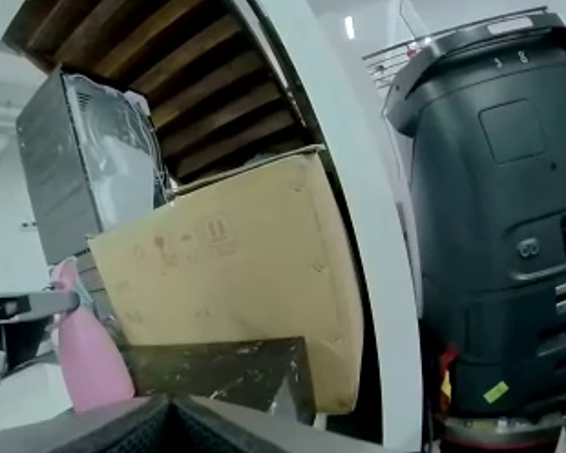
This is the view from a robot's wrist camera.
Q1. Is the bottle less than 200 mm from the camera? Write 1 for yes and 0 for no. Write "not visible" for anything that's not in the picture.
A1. 0

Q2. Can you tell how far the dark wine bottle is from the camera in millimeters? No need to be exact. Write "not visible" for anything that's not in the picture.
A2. not visible

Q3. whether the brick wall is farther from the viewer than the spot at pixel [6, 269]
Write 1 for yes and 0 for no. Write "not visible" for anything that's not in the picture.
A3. not visible

